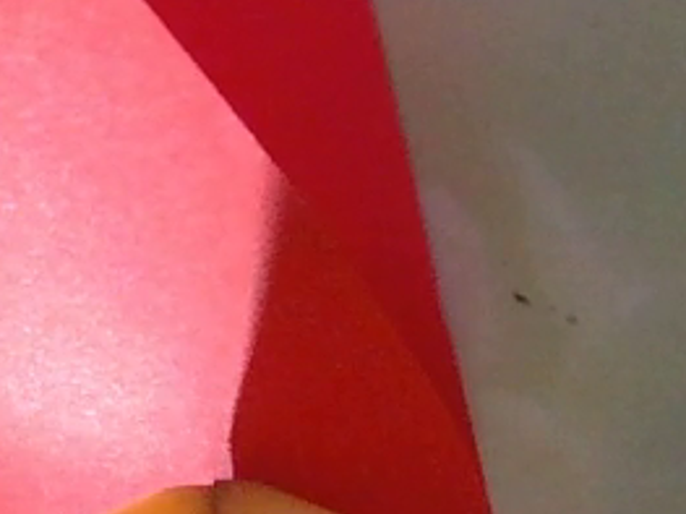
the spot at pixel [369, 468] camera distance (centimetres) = 8.5
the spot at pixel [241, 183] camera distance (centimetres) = 8.0
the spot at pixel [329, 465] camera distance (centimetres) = 8.7
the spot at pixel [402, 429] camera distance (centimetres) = 8.3
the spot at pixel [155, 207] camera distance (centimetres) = 8.5
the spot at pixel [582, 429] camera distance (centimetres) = 7.6
